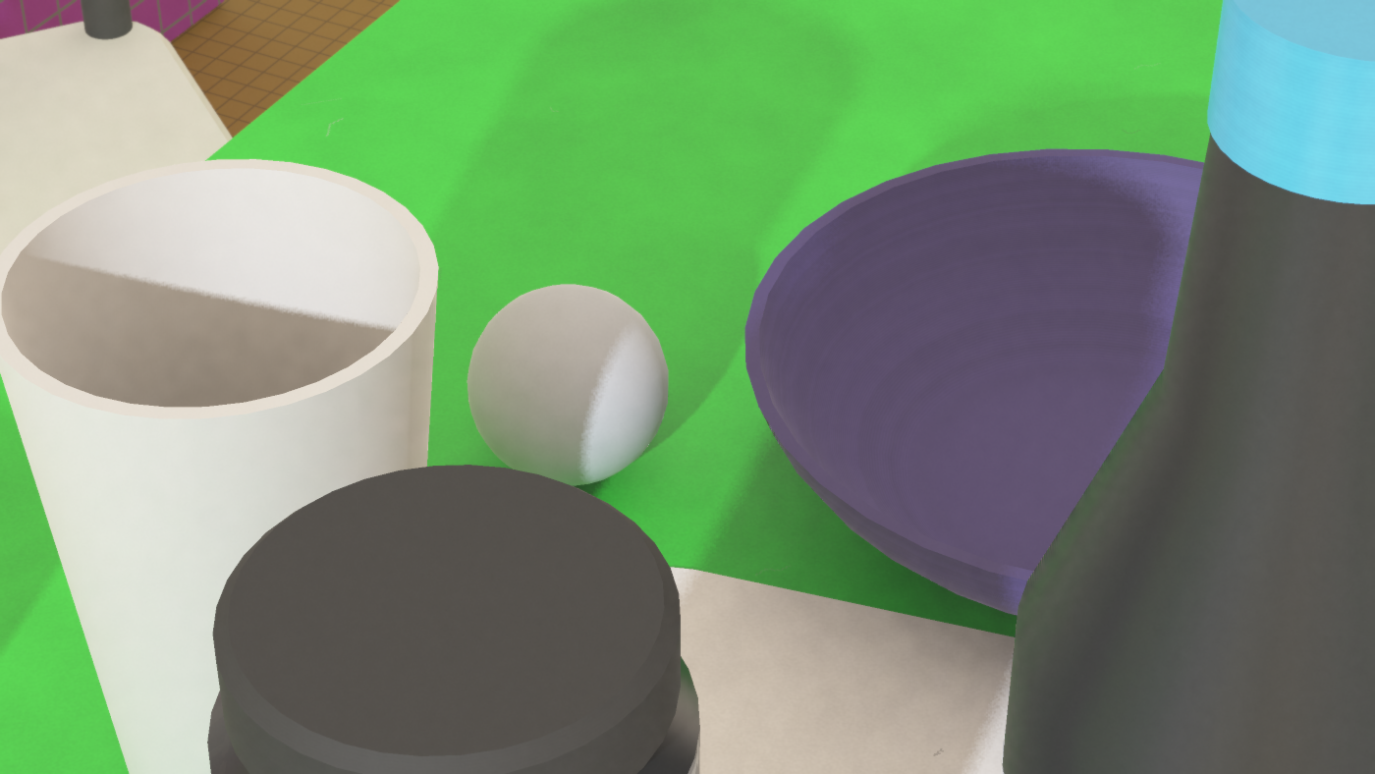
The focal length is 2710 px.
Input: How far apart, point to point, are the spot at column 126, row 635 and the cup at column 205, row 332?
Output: The vector from the spot at column 126, row 635 to the cup at column 205, row 332 has a length of 6.2 centimeters.
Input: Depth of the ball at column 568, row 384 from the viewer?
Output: The distance between the lens and the ball at column 568, row 384 is 55.6 centimeters.
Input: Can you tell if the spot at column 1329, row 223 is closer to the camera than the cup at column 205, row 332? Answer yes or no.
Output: Yes
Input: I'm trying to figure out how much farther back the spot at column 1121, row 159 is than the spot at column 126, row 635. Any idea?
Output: Measured from the camera, the spot at column 1121, row 159 sits behind the spot at column 126, row 635 by 15.6 centimeters.
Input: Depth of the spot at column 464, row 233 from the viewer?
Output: From the look of it, the spot at column 464, row 233 is 66.1 centimeters from the camera.
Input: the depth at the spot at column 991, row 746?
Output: The distance between the lens and the spot at column 991, row 746 is 52.1 centimeters.
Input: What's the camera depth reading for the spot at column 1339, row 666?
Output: The estimated depth of the spot at column 1339, row 666 from the camera is 31.1 centimeters.
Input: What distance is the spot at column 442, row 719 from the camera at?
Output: The spot at column 442, row 719 lies at roughly 31.4 centimeters from the camera.
